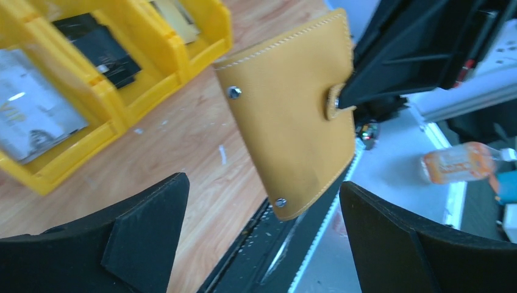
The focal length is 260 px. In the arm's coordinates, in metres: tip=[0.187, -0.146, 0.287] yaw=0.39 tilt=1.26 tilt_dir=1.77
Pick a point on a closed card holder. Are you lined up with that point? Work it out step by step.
Closed card holder: at (286, 122)
Where the gripper would land if it went straight down: (163, 214)
Error right in the picture ≈ 0.004 m
Error up in the picture ≈ 0.030 m
Picture right, in the arm's axes = (cos(yaw), sin(yaw)) = (cos(0.39), sin(0.39)) = (0.925, 0.380)
Picture up, in the arm's axes = (-sin(yaw), cos(yaw)) = (-0.380, 0.925)
Move = error right × picture right + error up × picture up = 0.004 × (0.925, 0.380) + 0.030 × (-0.380, 0.925) = (-0.008, 0.029) m
New position = tip + move = (0.187, -0.146) + (-0.008, 0.029) = (0.179, -0.117) m
Distance to move = √((-0.008)² + 0.029²) = 0.030 m
Lined up (within 0.02 m)? 0.030 ≥ 0.02, so no
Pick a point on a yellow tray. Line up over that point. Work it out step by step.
Yellow tray: at (130, 110)
Where the gripper would land if it went straight down: (163, 214)
Error right in the picture ≈ -0.068 m
Error up in the picture ≈ 0.125 m
Picture right, in the arm's axes = (cos(yaw), sin(yaw)) = (cos(0.39), sin(0.39)) = (0.925, 0.380)
Picture up, in the arm's axes = (-sin(yaw), cos(yaw)) = (-0.380, 0.925)
Move = error right × picture right + error up × picture up = -0.068 × (0.925, 0.380) + 0.125 × (-0.380, 0.925) = (-0.110, 0.090) m
New position = tip + move = (0.187, -0.146) + (-0.110, 0.090) = (0.077, -0.056) m
Distance to move = √((-0.110)² + 0.090²) = 0.142 m
Already lined up (within 0.02 m)? 0.142 ≥ 0.02, so no
